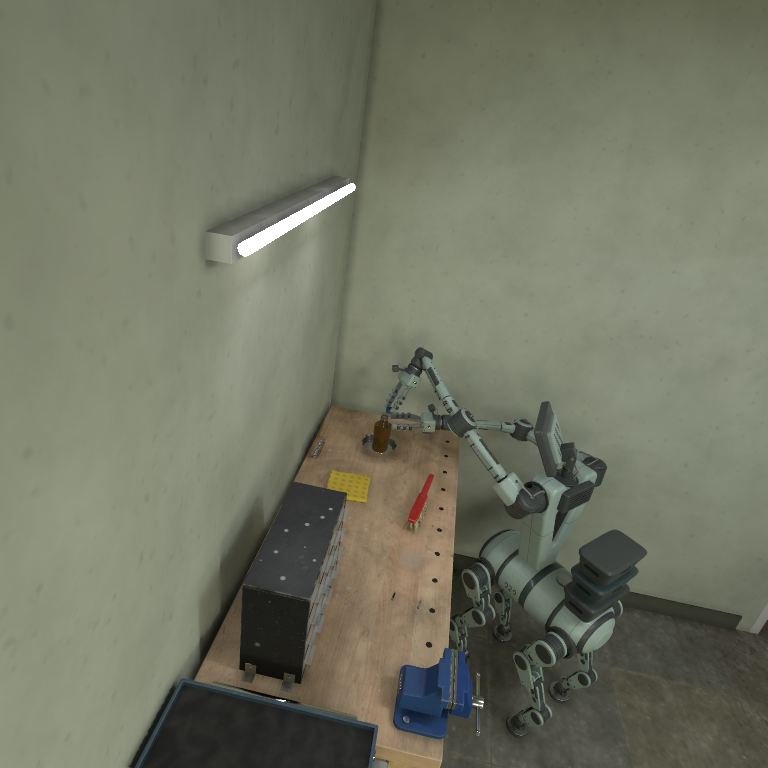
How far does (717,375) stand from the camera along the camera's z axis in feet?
7.771

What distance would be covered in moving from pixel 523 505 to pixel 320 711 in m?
0.955

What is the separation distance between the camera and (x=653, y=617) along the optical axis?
2.928 meters

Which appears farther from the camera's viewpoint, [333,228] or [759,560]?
[759,560]

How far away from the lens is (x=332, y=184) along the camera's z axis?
5.499 feet

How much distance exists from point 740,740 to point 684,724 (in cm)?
23.1

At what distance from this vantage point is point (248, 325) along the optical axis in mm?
1299

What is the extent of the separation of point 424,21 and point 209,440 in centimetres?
169.1

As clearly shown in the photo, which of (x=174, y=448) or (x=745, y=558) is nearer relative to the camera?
(x=174, y=448)

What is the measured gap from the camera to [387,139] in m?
2.163

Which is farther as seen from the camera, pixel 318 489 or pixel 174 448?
pixel 318 489

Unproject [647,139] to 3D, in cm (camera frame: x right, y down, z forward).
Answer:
(96.0, -89.1, 203.2)

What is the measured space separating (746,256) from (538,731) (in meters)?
2.069

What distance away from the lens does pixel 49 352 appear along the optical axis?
63.9 centimetres

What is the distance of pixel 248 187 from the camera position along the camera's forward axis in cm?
113.4

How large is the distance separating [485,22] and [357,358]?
54.93 inches

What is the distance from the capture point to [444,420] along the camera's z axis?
2269mm

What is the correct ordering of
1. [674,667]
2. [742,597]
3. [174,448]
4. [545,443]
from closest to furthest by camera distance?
[174,448] → [545,443] → [674,667] → [742,597]

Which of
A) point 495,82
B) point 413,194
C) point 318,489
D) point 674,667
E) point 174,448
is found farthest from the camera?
point 674,667

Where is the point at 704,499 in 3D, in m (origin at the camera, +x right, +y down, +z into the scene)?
(1.513, 0.545, 2.633)

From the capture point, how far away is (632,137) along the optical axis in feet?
6.682

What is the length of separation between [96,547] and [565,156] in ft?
6.599

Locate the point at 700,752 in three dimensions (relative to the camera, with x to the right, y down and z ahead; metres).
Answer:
(1.310, 1.525, 2.309)
